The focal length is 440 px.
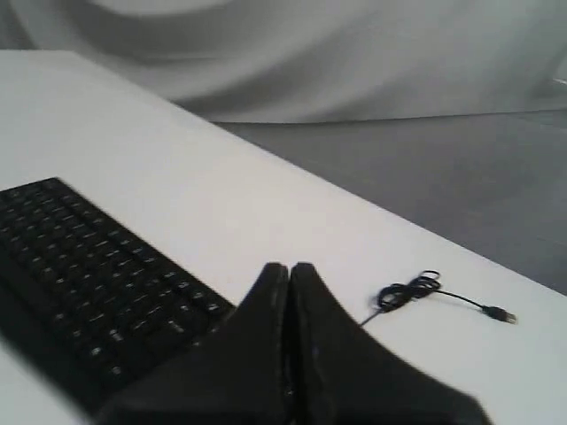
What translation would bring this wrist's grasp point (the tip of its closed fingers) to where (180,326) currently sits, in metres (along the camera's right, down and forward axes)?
(-0.087, 0.076, 0.244)

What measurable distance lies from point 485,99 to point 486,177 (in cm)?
16.7

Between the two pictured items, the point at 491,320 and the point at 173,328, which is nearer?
the point at 173,328

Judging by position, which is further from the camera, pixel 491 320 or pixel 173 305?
pixel 491 320

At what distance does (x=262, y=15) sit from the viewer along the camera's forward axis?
1.035 m

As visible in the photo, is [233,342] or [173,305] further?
[173,305]

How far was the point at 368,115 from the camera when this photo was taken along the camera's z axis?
1.024m

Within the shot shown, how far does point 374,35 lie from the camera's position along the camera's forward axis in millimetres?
940

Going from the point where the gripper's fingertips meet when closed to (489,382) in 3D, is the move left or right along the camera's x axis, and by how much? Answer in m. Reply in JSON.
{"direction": "right", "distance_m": 0.194}

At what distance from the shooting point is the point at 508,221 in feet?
3.134

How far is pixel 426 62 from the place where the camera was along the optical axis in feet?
3.010

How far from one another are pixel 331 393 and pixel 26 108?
0.791m

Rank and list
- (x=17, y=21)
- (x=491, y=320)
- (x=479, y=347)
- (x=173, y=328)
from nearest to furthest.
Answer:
(x=173, y=328)
(x=479, y=347)
(x=491, y=320)
(x=17, y=21)

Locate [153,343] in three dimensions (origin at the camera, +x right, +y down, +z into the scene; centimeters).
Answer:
(-10.2, 11.7, 34.5)

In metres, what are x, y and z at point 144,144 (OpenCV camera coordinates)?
(-0.219, -0.079, 0.695)

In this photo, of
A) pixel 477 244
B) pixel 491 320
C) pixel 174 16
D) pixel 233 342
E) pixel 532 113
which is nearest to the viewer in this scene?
pixel 233 342

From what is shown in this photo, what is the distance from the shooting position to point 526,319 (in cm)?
52.0

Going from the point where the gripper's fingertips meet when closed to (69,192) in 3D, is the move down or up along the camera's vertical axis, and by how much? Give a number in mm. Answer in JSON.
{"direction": "up", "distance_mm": 36}

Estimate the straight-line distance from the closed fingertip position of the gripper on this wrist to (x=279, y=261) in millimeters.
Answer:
392

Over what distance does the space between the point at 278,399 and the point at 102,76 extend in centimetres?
99.9

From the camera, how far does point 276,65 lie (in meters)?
1.070

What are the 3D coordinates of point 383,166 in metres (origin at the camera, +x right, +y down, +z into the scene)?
(0.242, -0.067, 1.055)

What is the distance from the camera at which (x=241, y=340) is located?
75mm

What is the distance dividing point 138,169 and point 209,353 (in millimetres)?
586

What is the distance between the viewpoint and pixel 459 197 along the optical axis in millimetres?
993

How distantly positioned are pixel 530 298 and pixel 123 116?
27.09 inches

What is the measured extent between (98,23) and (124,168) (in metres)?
0.879
